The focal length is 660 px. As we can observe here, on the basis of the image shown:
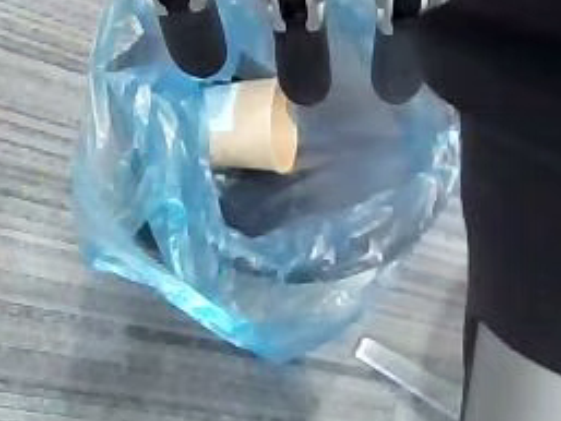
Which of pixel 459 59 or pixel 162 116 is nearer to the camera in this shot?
pixel 459 59

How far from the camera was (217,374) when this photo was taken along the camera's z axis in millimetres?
613

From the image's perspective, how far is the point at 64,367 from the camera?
0.584 m

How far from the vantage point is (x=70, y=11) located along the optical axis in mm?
603

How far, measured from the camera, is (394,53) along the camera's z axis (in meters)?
0.152

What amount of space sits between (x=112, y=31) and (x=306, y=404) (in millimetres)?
392

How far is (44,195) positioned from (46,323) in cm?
10.3

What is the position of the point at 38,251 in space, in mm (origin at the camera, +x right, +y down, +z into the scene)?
(-187, 32, 585)

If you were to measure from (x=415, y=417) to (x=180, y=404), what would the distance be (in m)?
0.228

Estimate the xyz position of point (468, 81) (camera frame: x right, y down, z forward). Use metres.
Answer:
(0.020, -0.014, 0.068)

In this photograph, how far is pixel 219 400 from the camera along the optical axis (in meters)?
0.612

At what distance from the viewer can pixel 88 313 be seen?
591 mm

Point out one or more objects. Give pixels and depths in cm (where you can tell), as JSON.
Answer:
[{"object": "bin", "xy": [140, 197]}, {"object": "cup", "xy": [249, 125], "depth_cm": 48.8}]

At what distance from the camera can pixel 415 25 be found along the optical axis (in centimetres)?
7.5

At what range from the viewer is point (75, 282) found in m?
0.590

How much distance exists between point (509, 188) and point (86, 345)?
1.834ft

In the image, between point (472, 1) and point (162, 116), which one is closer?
point (472, 1)
